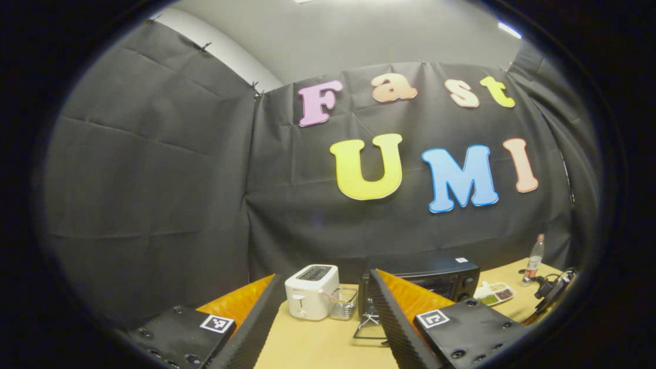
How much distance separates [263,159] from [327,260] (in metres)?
0.730

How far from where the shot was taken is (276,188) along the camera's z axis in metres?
0.960

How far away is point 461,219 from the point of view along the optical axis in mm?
661

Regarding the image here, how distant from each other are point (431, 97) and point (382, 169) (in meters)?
0.605

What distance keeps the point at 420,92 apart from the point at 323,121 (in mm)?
628

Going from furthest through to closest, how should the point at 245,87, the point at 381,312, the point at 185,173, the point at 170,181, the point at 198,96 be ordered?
the point at 245,87 → the point at 198,96 → the point at 185,173 → the point at 170,181 → the point at 381,312

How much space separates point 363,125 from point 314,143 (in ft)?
0.958

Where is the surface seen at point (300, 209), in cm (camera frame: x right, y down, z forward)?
(-13.2, 13.8, 89.8)

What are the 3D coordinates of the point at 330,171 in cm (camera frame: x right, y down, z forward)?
(1.3, -7.4, 92.0)

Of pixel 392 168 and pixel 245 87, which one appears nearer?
pixel 392 168

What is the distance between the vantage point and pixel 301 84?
1.248 meters

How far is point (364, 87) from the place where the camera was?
1036 mm

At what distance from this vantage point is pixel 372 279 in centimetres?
12.9

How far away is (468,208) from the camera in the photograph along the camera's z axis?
66.0 centimetres

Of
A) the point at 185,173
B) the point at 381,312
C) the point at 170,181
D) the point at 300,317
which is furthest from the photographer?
the point at 185,173

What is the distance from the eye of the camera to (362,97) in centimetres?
101.5

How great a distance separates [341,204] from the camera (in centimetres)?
84.5

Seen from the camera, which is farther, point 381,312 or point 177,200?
point 177,200

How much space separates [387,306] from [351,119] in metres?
1.037

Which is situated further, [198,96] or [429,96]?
[429,96]

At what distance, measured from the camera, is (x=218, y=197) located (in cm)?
79.9

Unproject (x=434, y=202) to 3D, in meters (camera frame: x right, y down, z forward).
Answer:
(0.468, 0.085, 0.721)

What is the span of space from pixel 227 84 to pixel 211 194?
0.915 metres
